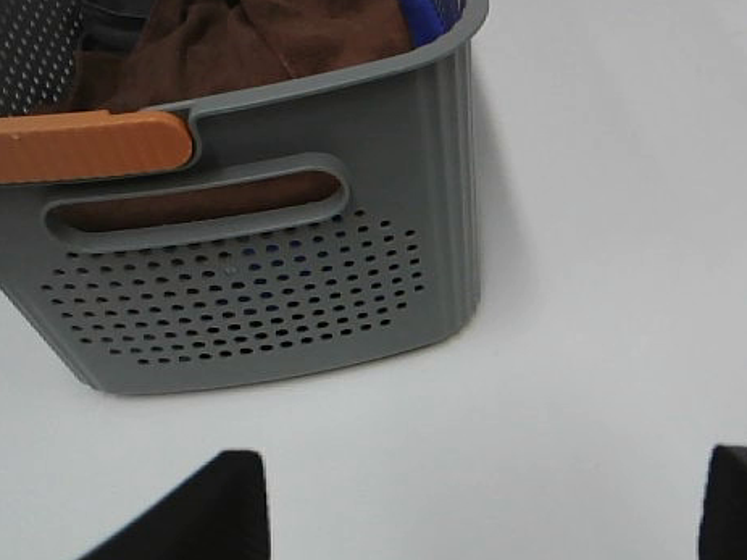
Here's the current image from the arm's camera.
| the orange handle near (76, 147) left-right relation to gripper | left |
| in-hand camera vertical offset from the gripper axis to the dark-brown towel near (246, 26) (centimeters; count down as positive) | -5.3 |
| jaw tips to the grey perforated basket near (246, 300) forward along the tool axis (centimeters) | 25.2 |
